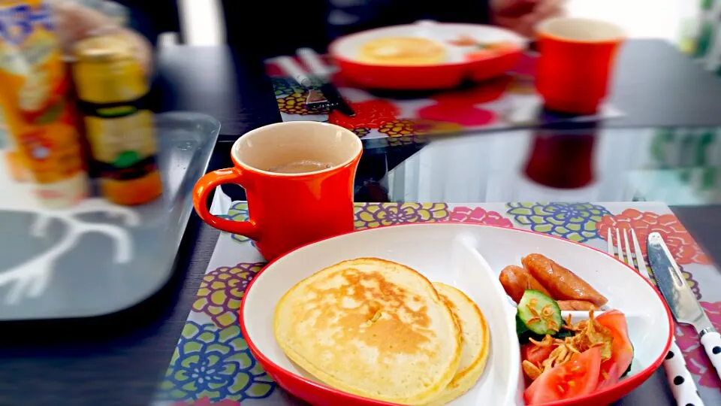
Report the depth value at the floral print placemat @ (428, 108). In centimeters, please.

About 87.2cm.

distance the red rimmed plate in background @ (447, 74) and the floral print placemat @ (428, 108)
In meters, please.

About 0.046m.

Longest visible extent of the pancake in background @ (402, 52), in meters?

About 0.112m.

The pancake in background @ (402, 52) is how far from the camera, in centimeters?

About 93.9cm.

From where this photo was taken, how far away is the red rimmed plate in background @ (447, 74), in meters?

About 0.868m.

